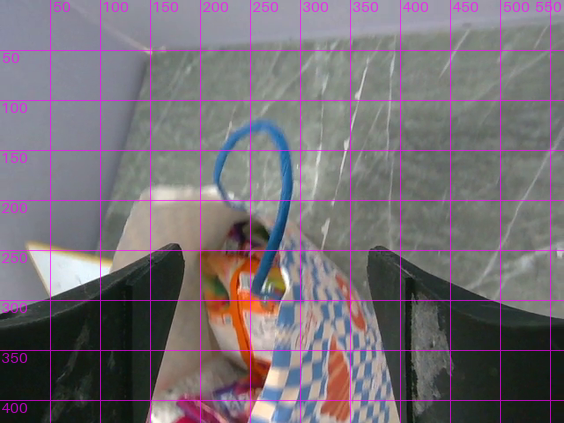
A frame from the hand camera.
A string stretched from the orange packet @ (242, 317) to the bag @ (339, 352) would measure 14.7cm.
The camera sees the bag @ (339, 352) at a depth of 25.0cm.
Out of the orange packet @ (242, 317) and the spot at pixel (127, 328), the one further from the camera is the orange packet @ (242, 317).
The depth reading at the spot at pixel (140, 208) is 26.0cm.
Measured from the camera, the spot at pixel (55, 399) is 7.0cm away.
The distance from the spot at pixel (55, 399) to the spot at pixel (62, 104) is 74.0cm.
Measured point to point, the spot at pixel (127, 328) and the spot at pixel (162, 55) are 75.9cm apart.
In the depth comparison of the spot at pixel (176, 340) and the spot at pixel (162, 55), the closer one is the spot at pixel (176, 340).
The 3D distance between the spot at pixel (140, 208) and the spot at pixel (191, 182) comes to 37.2cm.
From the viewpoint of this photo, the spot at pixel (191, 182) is 62.4cm away.
